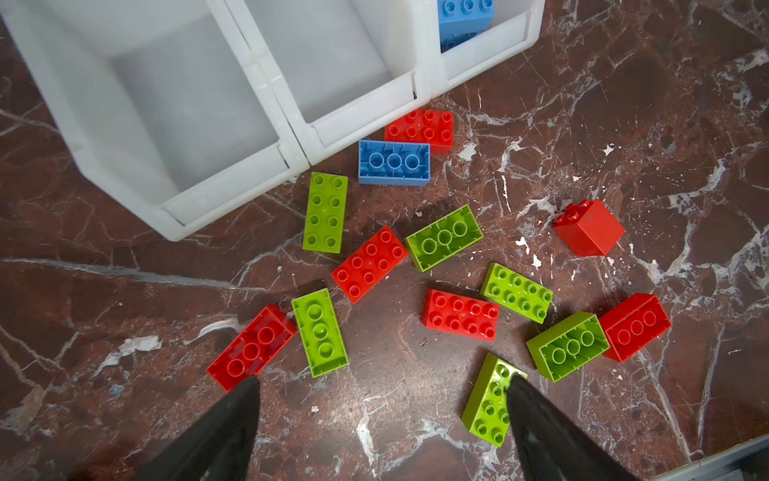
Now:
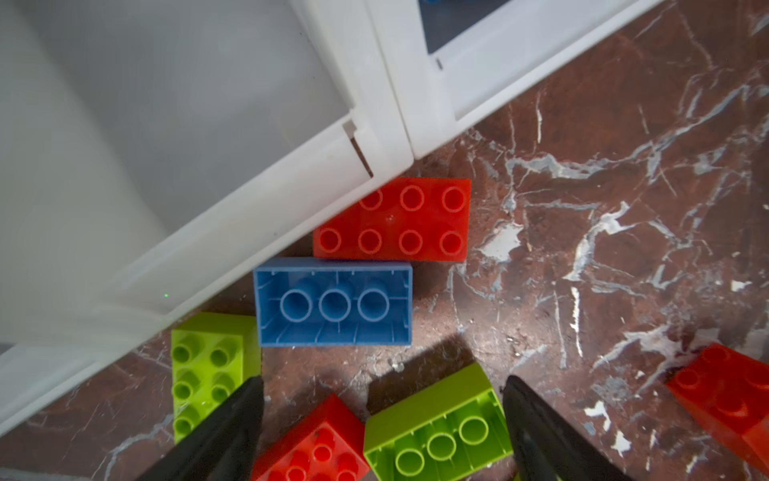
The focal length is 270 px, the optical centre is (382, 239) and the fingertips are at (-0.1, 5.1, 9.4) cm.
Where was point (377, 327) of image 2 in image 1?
[413, 174]
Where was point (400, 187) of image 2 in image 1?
[424, 111]
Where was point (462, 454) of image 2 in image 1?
[455, 244]
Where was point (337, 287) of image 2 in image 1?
[396, 153]
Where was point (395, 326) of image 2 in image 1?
[422, 173]
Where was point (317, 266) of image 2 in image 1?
[387, 141]
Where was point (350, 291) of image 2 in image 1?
[401, 155]
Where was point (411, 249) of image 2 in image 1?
[429, 136]
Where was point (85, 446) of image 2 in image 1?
[231, 259]
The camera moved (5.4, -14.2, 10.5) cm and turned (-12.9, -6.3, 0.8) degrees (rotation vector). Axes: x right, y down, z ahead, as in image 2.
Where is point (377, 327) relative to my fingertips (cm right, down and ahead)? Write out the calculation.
Match in image 1: (413, 174)
Lens distortion: small
Without the rotation = (413, 174) rotated by (12.9, 6.3, -0.8) degrees = (446, 102)
Disparity in y = 102 - 327 = -225 px
Pixels from centre = 102 - 239 = -137 px
Depth = (focal length * move down - pixels from centre * move ahead) / disparity = (270 * (-14.2) - (-137) * 10.5) / (-225) = (-3834 - (-1438.5)) / (-225) = -2395.5 / (-225) = 10.6 cm
Right of the camera: about -0.2 cm
Down from the camera: about 3.2 cm
Offset = (right, down, depth) - fingertips = (-0.2, 3.2, 10.6) - (-0.1, 5.1, 9.4) = (-0.1, -1.9, 1.2) cm
Between the fingers? no
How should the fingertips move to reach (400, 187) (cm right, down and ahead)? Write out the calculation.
Match in image 1: (424, 111)
Lens distortion: small, but non-square pixels can throw off triangulation
Depth by eye: about 10.7 cm
Right of the camera: about 0.7 cm
Down from the camera: about -1.9 cm
Offset = (right, down, depth) - fingertips = (0.7, -1.9, 10.7) - (-0.1, 5.1, 9.4) = (0.8, -7.0, 1.3) cm
Between the fingers? no
